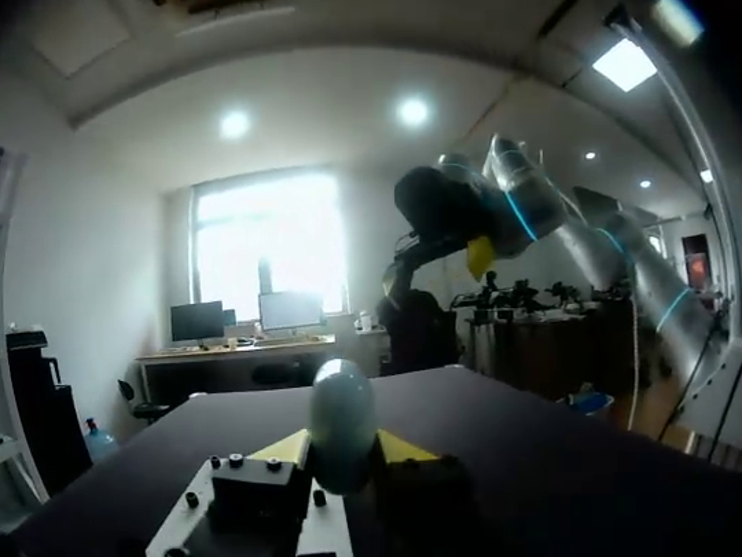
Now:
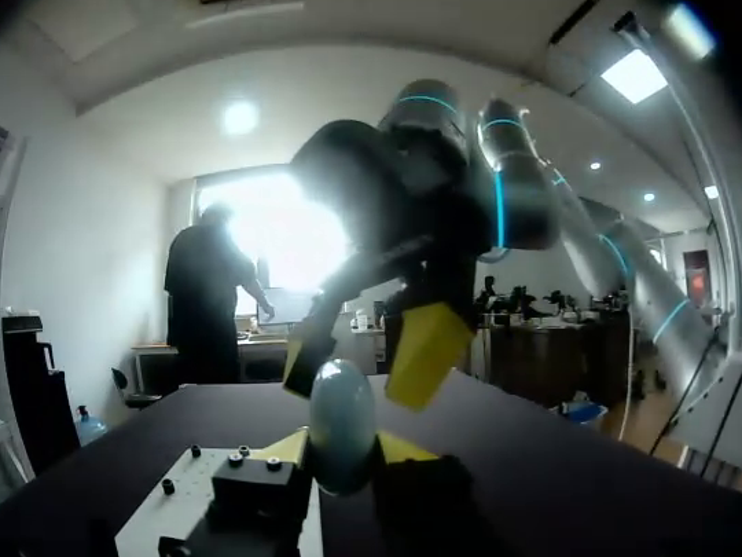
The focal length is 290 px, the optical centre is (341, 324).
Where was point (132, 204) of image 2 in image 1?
[131, 215]
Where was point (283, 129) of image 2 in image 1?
[281, 135]
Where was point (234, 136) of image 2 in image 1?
[229, 143]
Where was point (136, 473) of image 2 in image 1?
[156, 487]
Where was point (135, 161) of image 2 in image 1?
[132, 172]
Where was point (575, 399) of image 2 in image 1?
[581, 390]
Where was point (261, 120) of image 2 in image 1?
[257, 126]
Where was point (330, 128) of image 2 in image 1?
moved
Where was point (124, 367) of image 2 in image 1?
[130, 378]
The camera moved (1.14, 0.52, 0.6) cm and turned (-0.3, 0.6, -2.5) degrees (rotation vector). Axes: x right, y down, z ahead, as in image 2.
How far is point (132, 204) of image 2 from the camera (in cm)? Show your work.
Same point in image 1: (131, 215)
Lens distortion: too large to triangulate
Estimated depth ≈ 200.0 cm
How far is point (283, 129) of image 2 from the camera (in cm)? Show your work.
Same point in image 1: (281, 135)
Lens distortion: too large to triangulate
Estimated depth ≈ 210.6 cm
